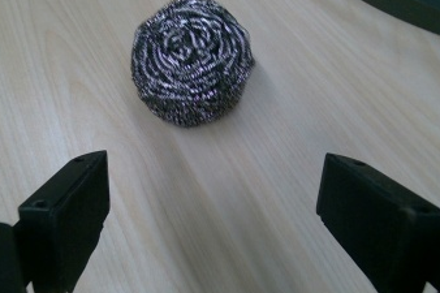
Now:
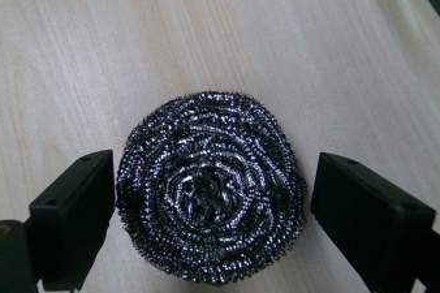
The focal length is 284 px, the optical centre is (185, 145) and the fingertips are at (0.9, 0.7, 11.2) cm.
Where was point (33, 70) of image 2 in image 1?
[59, 38]
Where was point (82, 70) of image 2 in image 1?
[94, 33]
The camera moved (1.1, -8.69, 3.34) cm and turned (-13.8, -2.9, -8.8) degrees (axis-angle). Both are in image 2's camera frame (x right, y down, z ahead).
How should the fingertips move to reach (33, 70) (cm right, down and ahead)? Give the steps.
Same point in image 1: (59, 38)
Lens distortion: small
Without the rotation = (59, 38) rotated by (13.8, 2.9, 8.8) degrees = (85, -66)
Shift in y = -66 - 70 = -136 px
Pixels from centre = -66 - 145 = -211 px
Depth = (focal length * move down - pixels from centre * move ahead) / shift = (284 * (-8.69) - (-211) * 3.34) / (-136) = (-2467.96 - (-704.74)) / (-136) = -1763.22 / (-136) = 13.0 cm
Right of the camera = (x - centre x) * depth / focal length = (33 - 185) * 13.0 / 284 = -7.0 cm
Down from the camera = (y - centre y) * depth / focal length = (70 - 145) * 13.0 / 284 = -3.4 cm
Offset = (right, down, depth) - fingertips = (-7.0, -3.4, 13.0) - (0.9, 0.7, 11.2) = (-7.9, -4.1, 1.8) cm
Between the fingers? no
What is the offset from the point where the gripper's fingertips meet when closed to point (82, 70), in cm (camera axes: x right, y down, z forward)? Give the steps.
Same point in image 1: (94, 33)
Lens distortion: small
Without the rotation = (94, 33) rotated by (13.8, 2.9, 8.8) degrees = (124, -68)
Shift in y = -68 - 70 = -138 px
Pixels from centre = -68 - 145 = -213 px
Depth = (focal length * move down - pixels from centre * move ahead) / shift = (284 * (-8.69) - (-213) * 3.34) / (-138) = (-2467.96 - (-711.42)) / (-138) = -1756.54 / (-138) = 12.7 cm
Right of the camera = (x - centre x) * depth / focal length = (82 - 185) * 12.7 / 284 = -4.6 cm
Down from the camera = (y - centre y) * depth / focal length = (70 - 145) * 12.7 / 284 = -3.4 cm
Offset = (right, down, depth) - fingertips = (-4.6, -3.4, 12.7) - (0.9, 0.7, 11.2) = (-5.5, -4.1, 1.5) cm
Between the fingers? no
